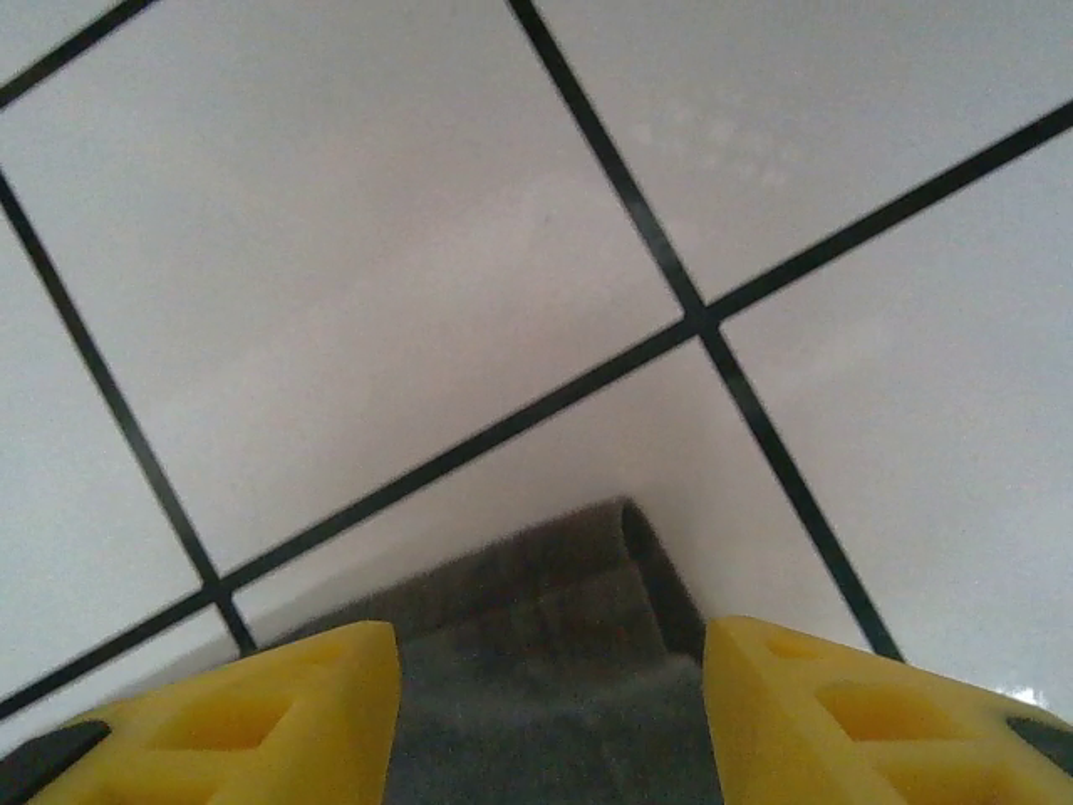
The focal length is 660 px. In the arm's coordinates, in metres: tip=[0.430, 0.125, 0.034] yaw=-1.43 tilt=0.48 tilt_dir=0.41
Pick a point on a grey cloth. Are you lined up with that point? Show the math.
Grey cloth: pixel (549, 695)
Where the gripper would land: (563, 619)
Offset right in the picture ~ -0.003 m
Offset up in the picture ~ -0.013 m
Picture right, in the arm's axes = (cos(yaw), sin(yaw)) = (cos(-1.43), sin(-1.43)) = (0.140, -0.990)
Picture up, in the arm's axes = (-sin(yaw), cos(yaw)) = (0.990, 0.140)
Move = offset right * picture right + offset up * picture up = -0.003 * (0.140, -0.990) + (-0.013) * (0.990, 0.140) = (-0.013, 0.001) m
New position = tip + move = (0.430, 0.125) + (-0.013, 0.001) = (0.417, 0.126) m
Distance to move = sqrt((-0.013)**2 + 0.001**2) = 0.013 m
Lined up (within 0.02 m)? 0.013 < 0.02, so yes
